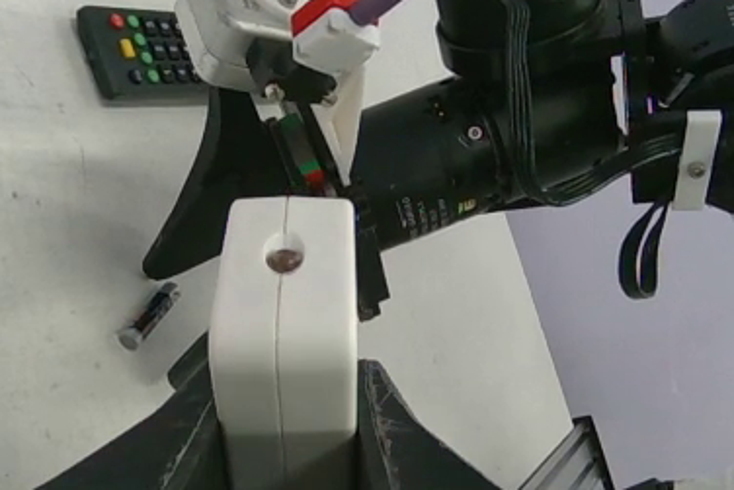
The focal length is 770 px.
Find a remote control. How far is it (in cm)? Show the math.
Position in the image: (135, 45)
Edge pixels: (142, 10), (142, 104)
Apparent size = 104 − 10 = 94 px
Actual size ≈ 4.9 cm
Depth = focal length × actual size ÷ apparent size = 770 × 4.9 ÷ 94 = 40.1 cm
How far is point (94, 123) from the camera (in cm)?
37.0
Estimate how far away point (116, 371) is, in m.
0.339
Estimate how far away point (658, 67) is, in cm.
28.4
